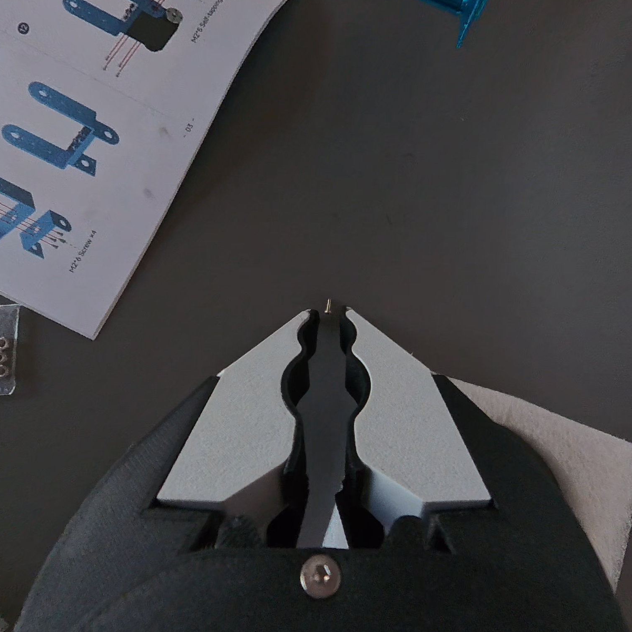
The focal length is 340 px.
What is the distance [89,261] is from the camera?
0.523ft

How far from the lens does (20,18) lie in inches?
6.78

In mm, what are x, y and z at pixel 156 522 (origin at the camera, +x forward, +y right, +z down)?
(60, -29, 38)

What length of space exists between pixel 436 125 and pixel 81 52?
170 mm

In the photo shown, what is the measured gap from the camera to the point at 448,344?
0.152 metres

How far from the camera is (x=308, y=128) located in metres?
0.174

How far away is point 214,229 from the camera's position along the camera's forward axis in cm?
16.3

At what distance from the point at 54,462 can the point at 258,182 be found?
152 mm

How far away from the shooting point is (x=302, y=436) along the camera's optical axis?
0.250 feet

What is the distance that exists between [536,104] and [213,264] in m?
0.184

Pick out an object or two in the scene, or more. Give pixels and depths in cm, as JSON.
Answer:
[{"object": "open instruction booklet", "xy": [61, 115], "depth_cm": 16.8}, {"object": "white tissue", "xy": [601, 484], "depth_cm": 12.9}, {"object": "dark table", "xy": [451, 201], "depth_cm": 16.7}, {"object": "tiny brass-coloured screw", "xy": [328, 302], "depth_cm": 15.6}]

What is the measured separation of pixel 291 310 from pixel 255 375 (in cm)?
6.4

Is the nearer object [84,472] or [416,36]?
[84,472]

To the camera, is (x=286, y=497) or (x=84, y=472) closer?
(x=286, y=497)

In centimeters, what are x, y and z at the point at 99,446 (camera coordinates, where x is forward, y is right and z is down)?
(14.3, -9.2, 5.7)

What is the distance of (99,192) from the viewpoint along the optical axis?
0.164 meters

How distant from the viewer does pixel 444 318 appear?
6.10 inches

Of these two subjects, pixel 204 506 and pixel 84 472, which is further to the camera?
pixel 84 472
